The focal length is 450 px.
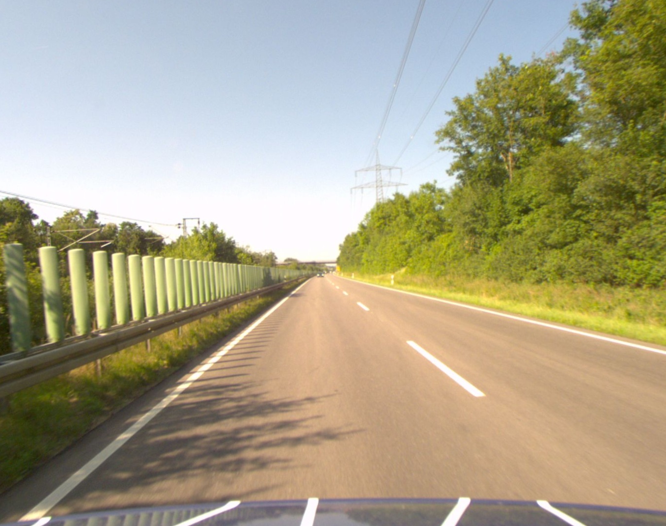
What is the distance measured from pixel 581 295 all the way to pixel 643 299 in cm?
230

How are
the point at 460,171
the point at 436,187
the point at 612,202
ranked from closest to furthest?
the point at 612,202 < the point at 460,171 < the point at 436,187

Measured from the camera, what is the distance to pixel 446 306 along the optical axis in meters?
19.1

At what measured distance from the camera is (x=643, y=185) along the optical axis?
46.9 feet

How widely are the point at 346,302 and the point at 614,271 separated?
11.4m

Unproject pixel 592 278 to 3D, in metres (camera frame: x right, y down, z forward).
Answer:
(9.16, 0.56, 16.34)

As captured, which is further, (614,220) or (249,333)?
(614,220)

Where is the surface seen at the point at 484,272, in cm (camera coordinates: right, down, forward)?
(902, 61, 2749)

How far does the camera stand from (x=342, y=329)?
12.7 m

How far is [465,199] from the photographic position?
33.9m

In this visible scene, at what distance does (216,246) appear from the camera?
25.1m

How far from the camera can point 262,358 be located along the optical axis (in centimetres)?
867

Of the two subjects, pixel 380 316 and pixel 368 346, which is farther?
pixel 380 316

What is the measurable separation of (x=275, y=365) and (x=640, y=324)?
940cm

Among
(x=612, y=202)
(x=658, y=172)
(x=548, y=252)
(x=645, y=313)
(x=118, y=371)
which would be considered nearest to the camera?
(x=118, y=371)

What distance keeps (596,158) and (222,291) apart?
13029 millimetres

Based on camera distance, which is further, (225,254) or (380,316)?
(225,254)

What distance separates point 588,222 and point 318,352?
12878 mm

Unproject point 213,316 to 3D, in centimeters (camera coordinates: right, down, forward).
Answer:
(-341, 151, 1238)

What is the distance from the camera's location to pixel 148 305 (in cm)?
868

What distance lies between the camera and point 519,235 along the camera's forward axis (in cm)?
2401

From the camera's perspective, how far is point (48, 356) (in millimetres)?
5354

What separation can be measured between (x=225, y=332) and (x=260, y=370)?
16.6ft
